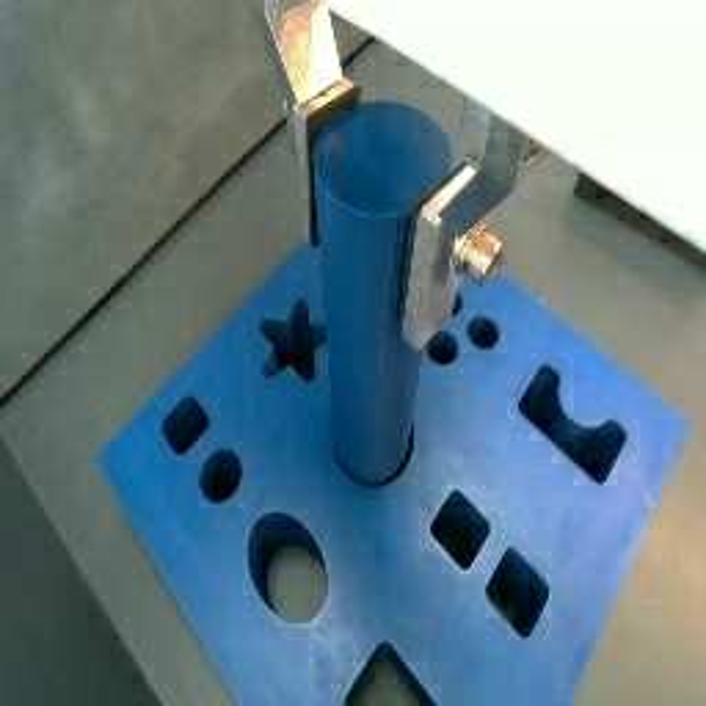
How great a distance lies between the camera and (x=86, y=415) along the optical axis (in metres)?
0.307

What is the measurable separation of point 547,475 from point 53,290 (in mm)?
353

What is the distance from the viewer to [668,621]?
23.3 cm

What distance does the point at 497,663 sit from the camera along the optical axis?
186mm

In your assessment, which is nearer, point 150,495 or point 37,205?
point 150,495

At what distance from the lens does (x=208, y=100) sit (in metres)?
0.384

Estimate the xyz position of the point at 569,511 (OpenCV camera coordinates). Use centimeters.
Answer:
(11.1, 5.8, 21.1)

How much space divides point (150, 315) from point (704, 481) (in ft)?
1.285

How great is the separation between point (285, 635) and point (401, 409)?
94 millimetres

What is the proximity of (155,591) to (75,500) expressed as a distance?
0.077m

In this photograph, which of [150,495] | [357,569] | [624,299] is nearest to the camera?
[357,569]

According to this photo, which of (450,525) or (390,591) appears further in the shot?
(450,525)

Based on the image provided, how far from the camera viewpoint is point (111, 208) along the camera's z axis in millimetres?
347

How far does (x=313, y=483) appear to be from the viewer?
0.737 ft

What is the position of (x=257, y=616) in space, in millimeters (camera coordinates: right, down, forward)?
(-40, 91, 199)

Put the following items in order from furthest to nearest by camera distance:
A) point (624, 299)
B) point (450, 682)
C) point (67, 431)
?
point (624, 299)
point (67, 431)
point (450, 682)

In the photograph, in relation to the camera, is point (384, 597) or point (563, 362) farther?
point (563, 362)

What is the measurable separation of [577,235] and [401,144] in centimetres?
27.8

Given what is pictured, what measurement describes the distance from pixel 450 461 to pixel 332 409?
6.8 centimetres

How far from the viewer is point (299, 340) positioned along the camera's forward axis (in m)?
0.291

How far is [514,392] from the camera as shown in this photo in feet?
0.785

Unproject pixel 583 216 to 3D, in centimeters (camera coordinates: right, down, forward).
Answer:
(19.9, -8.7, 35.8)

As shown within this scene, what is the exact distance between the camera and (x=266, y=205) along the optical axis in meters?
0.384
